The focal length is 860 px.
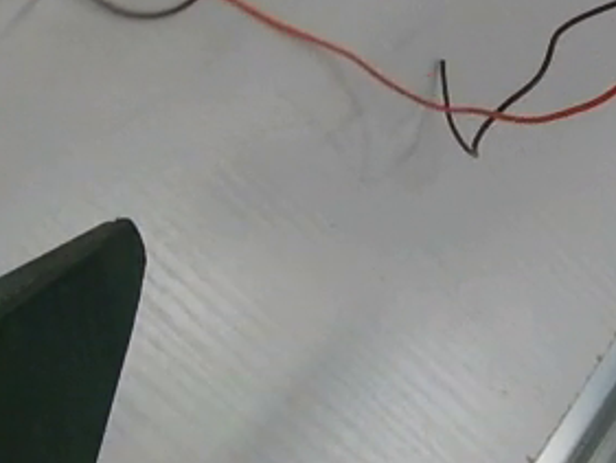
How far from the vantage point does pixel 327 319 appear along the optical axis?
27.9cm

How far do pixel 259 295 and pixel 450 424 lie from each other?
7.6 centimetres

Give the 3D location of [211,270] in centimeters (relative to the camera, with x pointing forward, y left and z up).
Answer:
(27.1, 2.9, -1.2)

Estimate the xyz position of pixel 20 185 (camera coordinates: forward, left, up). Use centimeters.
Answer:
(25.9, 8.3, 1.4)

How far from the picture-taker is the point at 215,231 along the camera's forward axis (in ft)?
0.896

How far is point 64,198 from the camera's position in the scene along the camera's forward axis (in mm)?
262

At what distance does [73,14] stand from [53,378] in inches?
7.06

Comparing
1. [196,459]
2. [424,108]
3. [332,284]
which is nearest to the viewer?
[196,459]

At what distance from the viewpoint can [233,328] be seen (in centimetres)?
27.0

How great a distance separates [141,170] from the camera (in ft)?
0.885

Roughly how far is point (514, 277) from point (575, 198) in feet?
0.135

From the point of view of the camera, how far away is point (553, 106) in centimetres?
31.7

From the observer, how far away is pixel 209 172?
0.903 ft

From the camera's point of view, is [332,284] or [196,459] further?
[332,284]

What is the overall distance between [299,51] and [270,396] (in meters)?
0.113

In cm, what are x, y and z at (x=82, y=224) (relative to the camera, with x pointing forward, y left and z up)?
(26.2, 6.6, 0.2)

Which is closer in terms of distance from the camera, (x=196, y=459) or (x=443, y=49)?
(x=196, y=459)

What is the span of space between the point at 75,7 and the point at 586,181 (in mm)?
190

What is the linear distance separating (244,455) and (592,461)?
4.80 inches

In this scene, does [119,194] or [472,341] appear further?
[472,341]

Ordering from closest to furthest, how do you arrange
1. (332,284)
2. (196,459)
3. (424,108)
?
(196,459) → (332,284) → (424,108)

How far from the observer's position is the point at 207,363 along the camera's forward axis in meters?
0.266

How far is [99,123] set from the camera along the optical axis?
0.881ft
